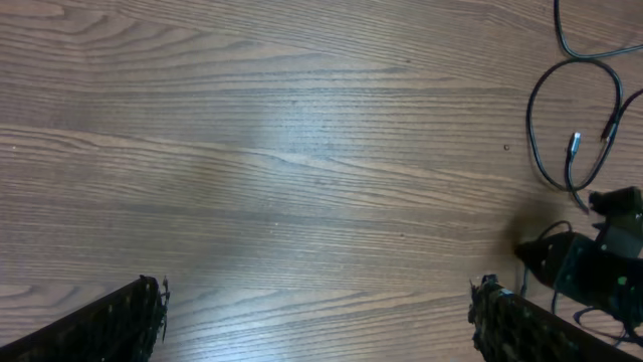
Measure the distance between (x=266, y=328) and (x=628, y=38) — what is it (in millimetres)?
649

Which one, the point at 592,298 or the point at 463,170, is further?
the point at 463,170

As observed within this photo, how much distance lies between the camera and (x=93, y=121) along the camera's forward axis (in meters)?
0.34

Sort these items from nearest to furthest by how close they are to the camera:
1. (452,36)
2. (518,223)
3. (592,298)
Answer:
(592,298)
(452,36)
(518,223)

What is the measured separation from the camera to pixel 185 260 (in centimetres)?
36.4

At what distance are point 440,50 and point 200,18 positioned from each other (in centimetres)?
29.0

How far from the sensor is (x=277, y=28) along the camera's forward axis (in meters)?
0.37

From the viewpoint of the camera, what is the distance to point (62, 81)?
328mm

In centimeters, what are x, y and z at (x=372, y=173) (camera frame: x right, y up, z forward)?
(6.1, 1.0, 40.4)

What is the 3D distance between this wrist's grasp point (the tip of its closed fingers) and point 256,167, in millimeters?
293

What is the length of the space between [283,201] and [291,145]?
0.217 feet

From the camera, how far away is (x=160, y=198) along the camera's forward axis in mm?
354

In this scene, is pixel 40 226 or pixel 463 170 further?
pixel 463 170

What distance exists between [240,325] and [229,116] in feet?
0.79

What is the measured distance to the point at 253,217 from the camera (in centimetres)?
37.7

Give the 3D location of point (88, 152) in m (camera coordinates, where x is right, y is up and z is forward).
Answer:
(-0.243, 0.030, 0.337)

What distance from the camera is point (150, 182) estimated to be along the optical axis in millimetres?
351

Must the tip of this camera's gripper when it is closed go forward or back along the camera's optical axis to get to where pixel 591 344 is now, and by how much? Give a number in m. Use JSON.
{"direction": "back", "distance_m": 0.034}

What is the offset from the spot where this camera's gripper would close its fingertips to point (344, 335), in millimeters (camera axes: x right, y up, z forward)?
(28, -160, 314)

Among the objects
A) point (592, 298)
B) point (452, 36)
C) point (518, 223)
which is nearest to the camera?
point (592, 298)

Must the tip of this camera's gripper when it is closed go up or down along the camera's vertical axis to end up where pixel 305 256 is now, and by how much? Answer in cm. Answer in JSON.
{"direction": "down", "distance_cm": 5.7}

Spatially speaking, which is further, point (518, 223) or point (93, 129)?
point (518, 223)

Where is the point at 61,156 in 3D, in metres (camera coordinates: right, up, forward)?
(-0.268, 0.026, 0.331)

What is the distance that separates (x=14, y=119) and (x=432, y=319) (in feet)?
1.73

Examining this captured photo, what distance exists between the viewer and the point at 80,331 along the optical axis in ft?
0.21

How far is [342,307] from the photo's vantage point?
16.00 inches

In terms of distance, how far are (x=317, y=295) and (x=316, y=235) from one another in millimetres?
74
